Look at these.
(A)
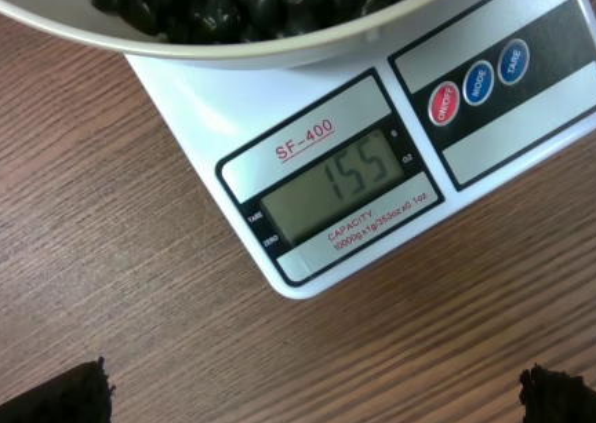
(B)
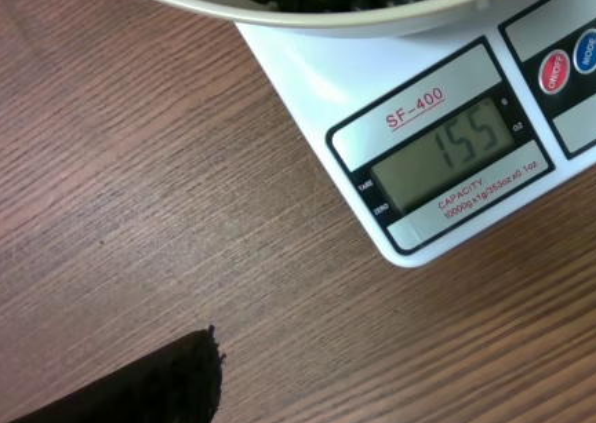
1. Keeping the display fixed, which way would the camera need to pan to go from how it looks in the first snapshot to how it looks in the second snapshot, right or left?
left
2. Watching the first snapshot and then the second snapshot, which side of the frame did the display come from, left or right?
left
